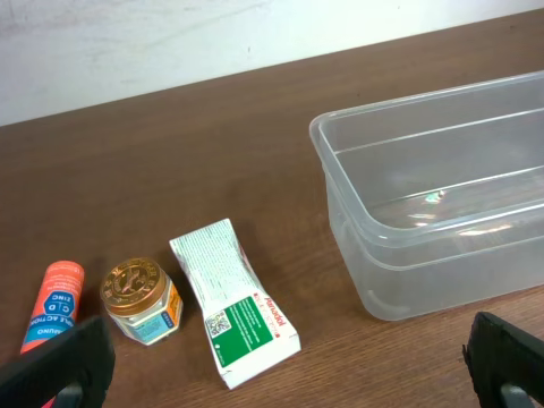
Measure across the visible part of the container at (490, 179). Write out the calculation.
True span: about 15.5 cm
Edges: (480, 84), (522, 288)
Span in the image = sqrt((522 - 480)^2 + (288 - 84)^2) = 208 px
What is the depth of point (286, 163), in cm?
39.9
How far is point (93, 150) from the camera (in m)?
0.453
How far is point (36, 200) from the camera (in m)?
0.389
